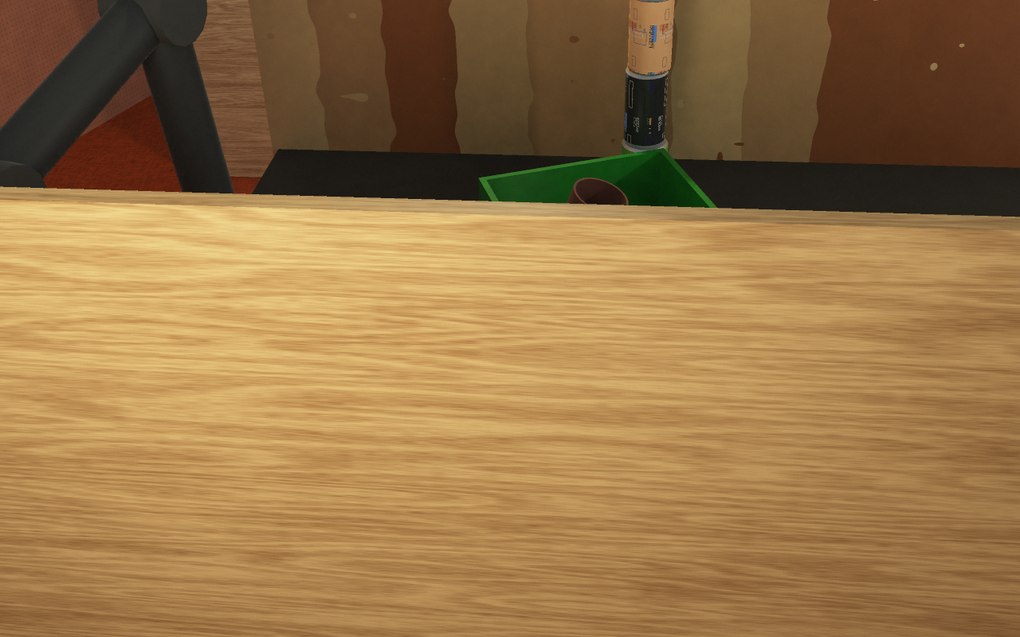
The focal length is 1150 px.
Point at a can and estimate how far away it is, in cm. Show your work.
Pixel: (645, 109)
Endpoints: (643, 147), (646, 76)
Size in the image = sqrt((646 - 643)^2 + (147 - 76)^2) = 71 px
True size: about 11.5 cm
Depth = focal length * true size / size in the image = 1150 * 11.5 / 71 = 186.3 cm
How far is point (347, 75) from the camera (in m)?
2.003
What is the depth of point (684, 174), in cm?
172.6
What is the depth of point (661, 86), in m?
1.767
